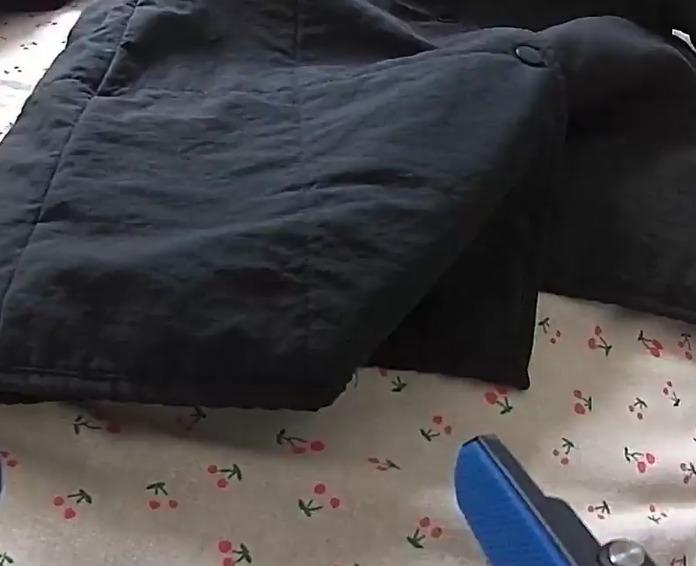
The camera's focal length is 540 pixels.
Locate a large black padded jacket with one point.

[291, 158]

